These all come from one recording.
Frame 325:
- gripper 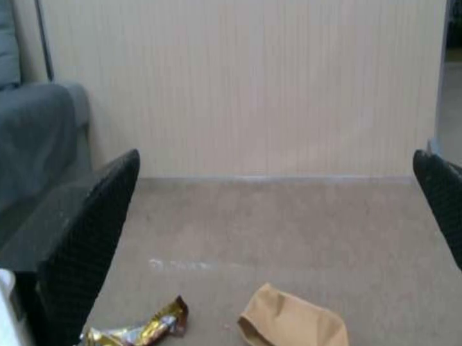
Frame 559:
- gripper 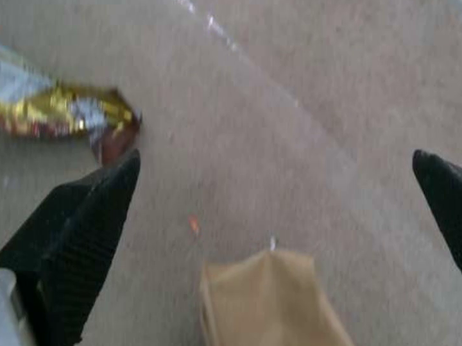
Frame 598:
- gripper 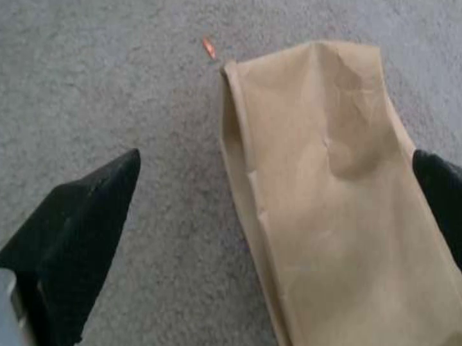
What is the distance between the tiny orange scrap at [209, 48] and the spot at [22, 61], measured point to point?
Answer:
10.3 centimeters
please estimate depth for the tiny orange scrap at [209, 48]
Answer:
20.2 centimeters
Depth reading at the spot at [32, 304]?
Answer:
7.1 centimeters
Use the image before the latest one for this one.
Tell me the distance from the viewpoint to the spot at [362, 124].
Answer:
31.9 centimeters
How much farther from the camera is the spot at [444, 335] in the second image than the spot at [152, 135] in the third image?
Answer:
7.2 centimeters
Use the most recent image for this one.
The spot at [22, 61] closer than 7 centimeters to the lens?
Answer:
no
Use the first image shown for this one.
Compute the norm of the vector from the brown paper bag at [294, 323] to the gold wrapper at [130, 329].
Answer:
30.3 centimeters
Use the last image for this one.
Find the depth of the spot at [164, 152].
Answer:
17.4 centimeters
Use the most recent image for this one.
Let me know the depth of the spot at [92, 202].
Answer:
8.8 centimeters
